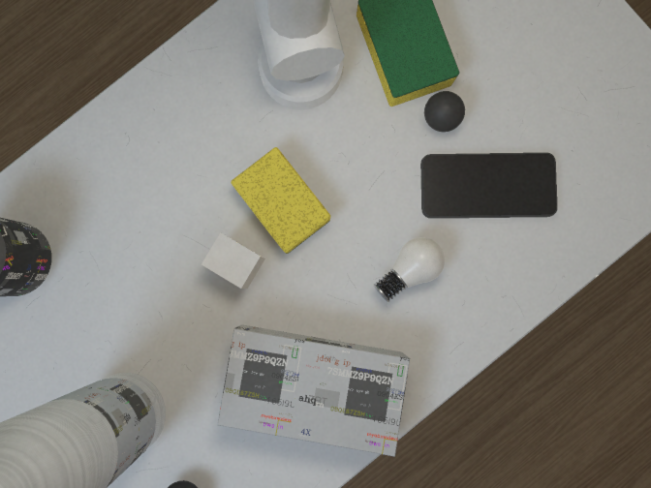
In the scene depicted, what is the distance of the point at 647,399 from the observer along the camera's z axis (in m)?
1.52

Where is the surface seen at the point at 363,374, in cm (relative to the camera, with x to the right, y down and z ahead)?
(3.7, 12.7, 58.7)

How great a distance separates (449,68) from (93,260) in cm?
43.3

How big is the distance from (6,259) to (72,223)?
10.6 centimetres

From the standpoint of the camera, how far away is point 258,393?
1.916 feet

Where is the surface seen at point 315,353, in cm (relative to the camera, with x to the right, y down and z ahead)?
(-1.0, 10.7, 58.7)

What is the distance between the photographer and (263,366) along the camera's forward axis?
586 mm

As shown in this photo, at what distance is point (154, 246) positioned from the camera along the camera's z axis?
65.3 cm

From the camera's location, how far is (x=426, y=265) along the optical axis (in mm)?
609

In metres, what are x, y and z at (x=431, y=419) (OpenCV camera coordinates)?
(0.263, 0.437, 1.507)

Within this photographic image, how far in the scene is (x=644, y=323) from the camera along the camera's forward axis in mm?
1531

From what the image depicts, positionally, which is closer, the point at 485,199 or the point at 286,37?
the point at 286,37

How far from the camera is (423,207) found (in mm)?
652

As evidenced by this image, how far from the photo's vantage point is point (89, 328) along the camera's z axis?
25.43 inches

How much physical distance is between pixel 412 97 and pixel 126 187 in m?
0.33

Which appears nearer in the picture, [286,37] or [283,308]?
[286,37]

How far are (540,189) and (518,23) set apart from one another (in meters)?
0.19

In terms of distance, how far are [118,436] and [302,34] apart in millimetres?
371

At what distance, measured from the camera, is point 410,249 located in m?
0.62

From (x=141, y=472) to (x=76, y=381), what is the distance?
120 millimetres
